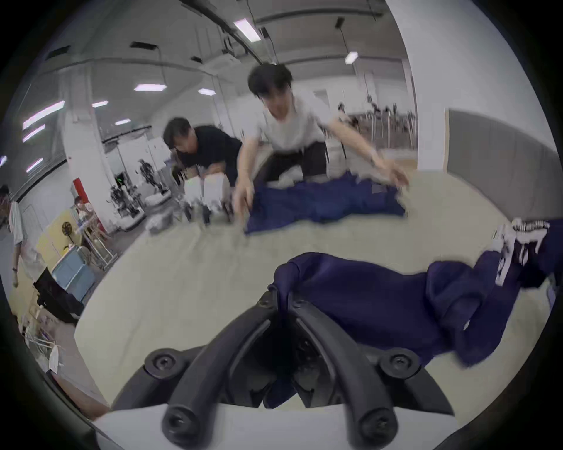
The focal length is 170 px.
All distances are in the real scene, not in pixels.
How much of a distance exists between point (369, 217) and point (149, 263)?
33.19 inches

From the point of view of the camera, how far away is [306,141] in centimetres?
92.9

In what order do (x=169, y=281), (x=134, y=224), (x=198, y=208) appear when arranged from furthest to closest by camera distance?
(x=134, y=224) > (x=198, y=208) > (x=169, y=281)

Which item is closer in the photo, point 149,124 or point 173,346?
point 173,346

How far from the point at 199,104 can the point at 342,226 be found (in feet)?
32.10

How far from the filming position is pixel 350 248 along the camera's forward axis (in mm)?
393

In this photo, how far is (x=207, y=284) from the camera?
39.8 centimetres

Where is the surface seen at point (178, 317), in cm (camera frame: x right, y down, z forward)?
(-25.6, 22.8, 32.2)

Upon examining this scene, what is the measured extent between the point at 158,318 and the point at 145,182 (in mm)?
4053

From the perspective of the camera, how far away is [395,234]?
388mm

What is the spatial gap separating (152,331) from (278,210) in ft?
1.83

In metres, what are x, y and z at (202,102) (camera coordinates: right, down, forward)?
(-4.097, -6.367, 6.451)

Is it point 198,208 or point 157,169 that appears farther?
point 157,169

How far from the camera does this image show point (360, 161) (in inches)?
98.75

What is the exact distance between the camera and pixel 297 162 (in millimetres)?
1010

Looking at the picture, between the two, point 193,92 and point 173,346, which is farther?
point 193,92

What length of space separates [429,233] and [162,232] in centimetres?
113.9

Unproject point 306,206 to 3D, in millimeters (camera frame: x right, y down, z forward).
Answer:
(85, -67, 566)

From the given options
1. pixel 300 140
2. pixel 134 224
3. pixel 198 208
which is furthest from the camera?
pixel 134 224

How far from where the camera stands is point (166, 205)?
2.95 m

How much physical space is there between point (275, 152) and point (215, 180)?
21.47 inches

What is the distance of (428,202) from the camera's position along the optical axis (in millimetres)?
456

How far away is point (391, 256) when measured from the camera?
1.111 ft
